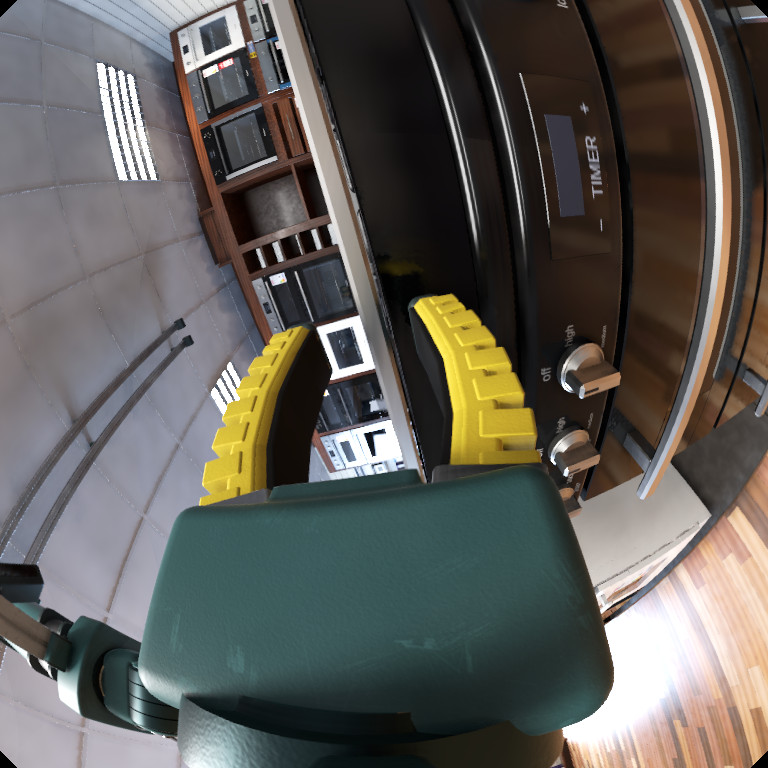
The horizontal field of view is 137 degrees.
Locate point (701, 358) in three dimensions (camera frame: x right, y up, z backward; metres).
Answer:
(0.191, 0.015, -0.124)

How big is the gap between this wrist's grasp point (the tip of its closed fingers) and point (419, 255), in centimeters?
4.8

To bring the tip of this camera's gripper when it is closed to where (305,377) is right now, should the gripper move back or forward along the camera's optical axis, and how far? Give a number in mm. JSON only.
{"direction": "back", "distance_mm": 19}

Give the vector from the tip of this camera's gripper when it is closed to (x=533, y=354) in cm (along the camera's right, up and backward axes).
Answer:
(9.0, -0.2, -2.5)

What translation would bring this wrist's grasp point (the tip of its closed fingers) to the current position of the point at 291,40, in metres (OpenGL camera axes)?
(-0.029, 0.114, 0.071)

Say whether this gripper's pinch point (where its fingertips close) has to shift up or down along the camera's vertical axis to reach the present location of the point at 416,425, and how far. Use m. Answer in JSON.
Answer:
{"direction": "down", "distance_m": 0.044}

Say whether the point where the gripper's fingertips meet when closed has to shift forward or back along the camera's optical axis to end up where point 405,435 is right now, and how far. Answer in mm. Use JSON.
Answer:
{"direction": "forward", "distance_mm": 34}

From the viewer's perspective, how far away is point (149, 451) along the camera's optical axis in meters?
1.467

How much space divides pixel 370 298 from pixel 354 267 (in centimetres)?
1.5

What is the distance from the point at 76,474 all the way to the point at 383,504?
154.5 centimetres

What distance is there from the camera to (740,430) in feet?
1.604

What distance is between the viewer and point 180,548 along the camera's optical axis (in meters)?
0.048

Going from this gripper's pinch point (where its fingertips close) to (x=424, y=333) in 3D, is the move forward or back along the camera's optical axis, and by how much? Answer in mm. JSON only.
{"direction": "back", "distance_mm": 29}

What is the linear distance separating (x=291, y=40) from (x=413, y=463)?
22.1 cm

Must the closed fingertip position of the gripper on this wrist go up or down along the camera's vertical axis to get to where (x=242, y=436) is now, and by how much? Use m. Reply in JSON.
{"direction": "down", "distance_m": 0.033}

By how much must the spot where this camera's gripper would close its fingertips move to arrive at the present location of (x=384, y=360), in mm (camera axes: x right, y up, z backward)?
(7, -7, -8)

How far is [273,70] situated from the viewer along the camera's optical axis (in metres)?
1.648

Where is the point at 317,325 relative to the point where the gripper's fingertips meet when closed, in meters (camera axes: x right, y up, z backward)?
(-0.634, 0.546, -2.867)

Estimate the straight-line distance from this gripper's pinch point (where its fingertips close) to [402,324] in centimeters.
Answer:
2.8

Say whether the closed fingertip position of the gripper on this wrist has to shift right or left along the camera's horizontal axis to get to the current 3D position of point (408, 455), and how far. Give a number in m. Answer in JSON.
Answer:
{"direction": "right", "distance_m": 0.021}
